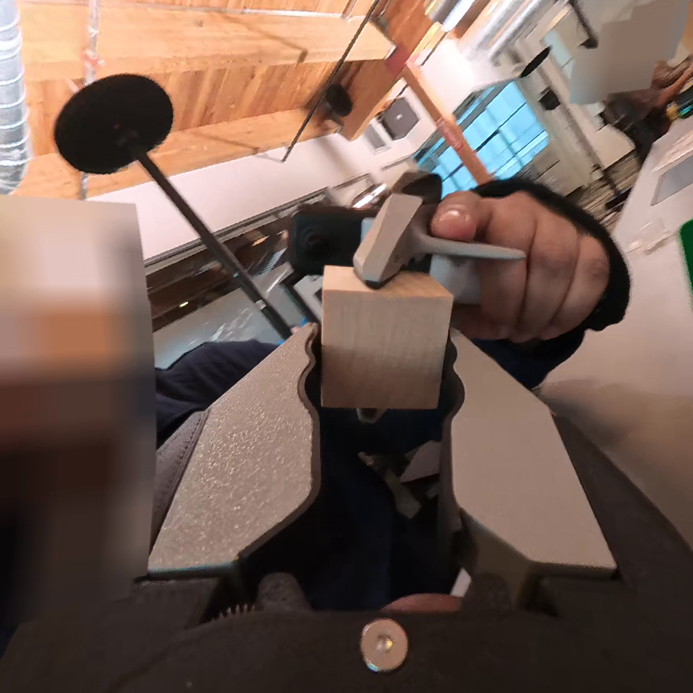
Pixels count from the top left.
Q: Camera distance of pixel column 194, row 305? Reply in plain English.
A: Depth: 4.23 m.
Q: which one closer to camera, pixel column 546, row 271 or pixel column 200, row 33? Reply in plain English.
A: Pixel column 546, row 271 is closer.
Q: Identify the one closer to the camera: pixel column 260, row 112 or pixel column 129, row 67. Reply in plain English.
A: Pixel column 129, row 67 is in front.
Q: distance from pixel column 194, row 305 to pixel column 129, row 67? Reply in plain English.
A: Approximately 1.94 m.
Q: how far is it pixel column 546, row 271 to pixel column 260, row 112
Reply in plain English.
A: Estimated: 5.43 m.
Q: How far back from pixel column 315, row 272 is pixel column 312, row 64 along the optical axis? Reply in plain English.
A: Something like 4.29 m.
